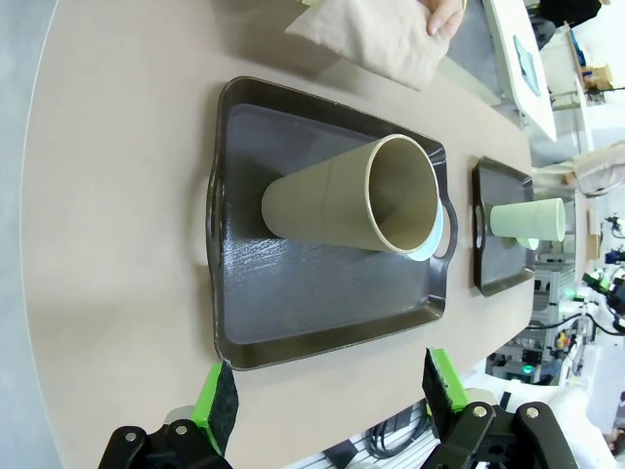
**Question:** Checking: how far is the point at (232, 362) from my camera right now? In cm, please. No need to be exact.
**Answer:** 32 cm

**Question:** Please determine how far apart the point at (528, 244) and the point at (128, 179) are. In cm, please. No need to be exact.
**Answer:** 84 cm

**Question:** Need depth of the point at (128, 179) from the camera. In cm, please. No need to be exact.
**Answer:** 28 cm

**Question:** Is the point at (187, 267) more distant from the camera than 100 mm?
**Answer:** Yes

